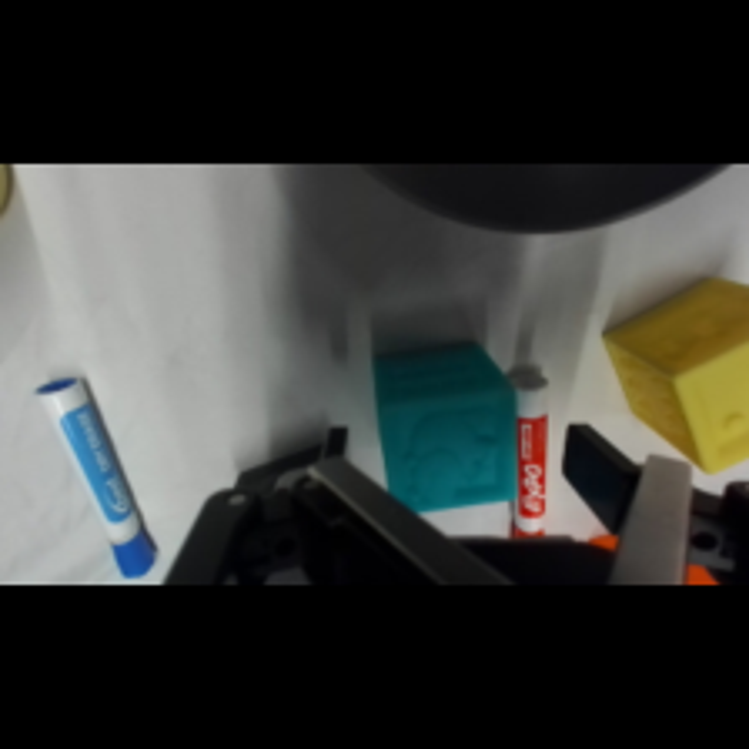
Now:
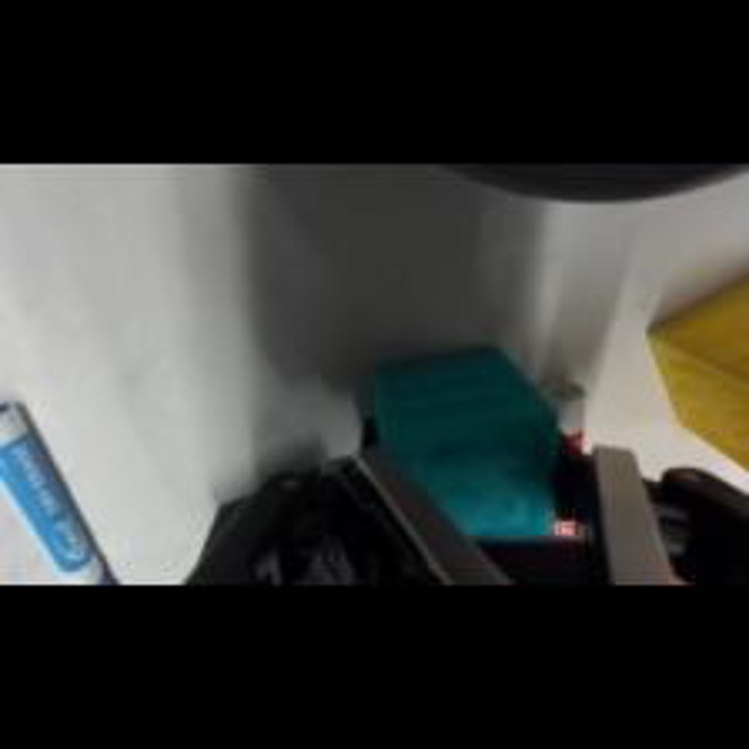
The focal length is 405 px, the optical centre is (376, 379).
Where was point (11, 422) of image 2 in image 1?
[77, 393]
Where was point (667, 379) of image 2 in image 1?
[619, 375]
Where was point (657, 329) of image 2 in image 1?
[609, 332]
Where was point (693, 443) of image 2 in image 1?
[643, 430]
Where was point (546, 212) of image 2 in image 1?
[516, 234]
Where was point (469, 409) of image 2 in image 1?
[446, 389]
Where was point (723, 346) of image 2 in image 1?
[657, 346]
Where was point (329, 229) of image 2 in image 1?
[339, 243]
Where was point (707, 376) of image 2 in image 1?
[644, 370]
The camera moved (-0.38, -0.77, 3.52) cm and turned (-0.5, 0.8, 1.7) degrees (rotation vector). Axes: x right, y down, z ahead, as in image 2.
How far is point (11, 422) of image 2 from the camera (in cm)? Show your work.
In image 1: (77, 393)
Lens distortion: small
With the camera's turn undone = (77, 393) rotated by (0.5, -0.8, -1.7) degrees = (69, 399)
Disparity in x = 69 − 11 = 58 px
Pixels from centre = 69 − 376 = -307 px
Depth = (focal length × move right − pixels from centre × move ahead) / disparity = (405 × (-0.38) − (-307) × 3.52) / 58 = (-153.9 − (-1080.64)) / 58 = 926.74 / 58 = 16.0 cm
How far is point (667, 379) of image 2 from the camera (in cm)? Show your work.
In image 1: (619, 375)
Lens distortion: small
With the camera's turn undone = (619, 375) rotated by (0.5, -0.8, -1.7) degrees = (611, 364)
Disparity in x = 611 − 667 = -56 px
Pixels from centre = 611 − 376 = 235 px
Depth = (focal length × move right − pixels from centre × move ahead) / disparity = (405 × (-0.38) − 235 × 3.52) / (-56) = (-153.9 − 827.2) / (-56) = -981.1 / (-56) = 17.5 cm
